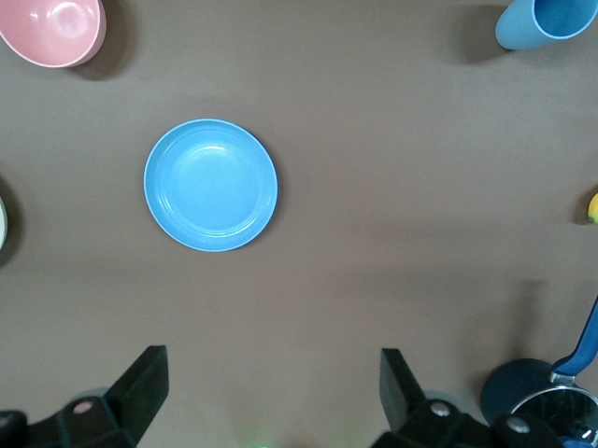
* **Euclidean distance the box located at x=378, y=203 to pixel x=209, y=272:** not in the image
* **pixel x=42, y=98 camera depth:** 527 mm
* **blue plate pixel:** x=210, y=185
